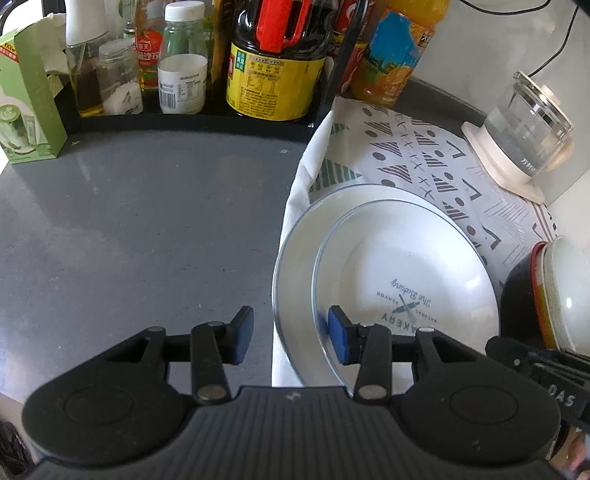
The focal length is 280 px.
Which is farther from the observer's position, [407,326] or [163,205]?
[163,205]

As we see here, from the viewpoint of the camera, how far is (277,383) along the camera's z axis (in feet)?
0.597

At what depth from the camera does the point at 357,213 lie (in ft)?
0.675

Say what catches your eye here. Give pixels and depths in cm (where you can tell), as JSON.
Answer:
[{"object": "white bakery-print plate", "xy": [406, 281], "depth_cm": 21.9}, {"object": "larger white plate", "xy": [295, 259], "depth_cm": 17.4}, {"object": "green box", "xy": [26, 111]}, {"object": "grey counter", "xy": [148, 229], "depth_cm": 21.9}, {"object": "patterned cloth", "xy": [424, 155], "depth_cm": 36.3}]

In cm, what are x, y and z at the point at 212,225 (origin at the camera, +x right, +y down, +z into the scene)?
(-7.1, -1.9, 23.6)

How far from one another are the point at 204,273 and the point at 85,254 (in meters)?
0.116

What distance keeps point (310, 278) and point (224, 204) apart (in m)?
0.122

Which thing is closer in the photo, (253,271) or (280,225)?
(253,271)

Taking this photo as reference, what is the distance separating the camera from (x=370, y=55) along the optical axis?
1.087 ft

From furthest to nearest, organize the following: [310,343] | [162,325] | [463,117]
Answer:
1. [463,117]
2. [162,325]
3. [310,343]

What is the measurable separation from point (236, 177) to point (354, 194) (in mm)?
121

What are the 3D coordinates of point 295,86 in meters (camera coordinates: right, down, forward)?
(0.004, -0.162, 0.245)

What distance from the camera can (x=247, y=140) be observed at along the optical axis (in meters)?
0.294

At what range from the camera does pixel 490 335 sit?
183 mm

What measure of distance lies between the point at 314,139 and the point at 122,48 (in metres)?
0.236

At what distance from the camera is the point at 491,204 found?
0.358 m

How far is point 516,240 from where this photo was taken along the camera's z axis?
0.335 meters

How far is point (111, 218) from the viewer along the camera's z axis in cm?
21.5
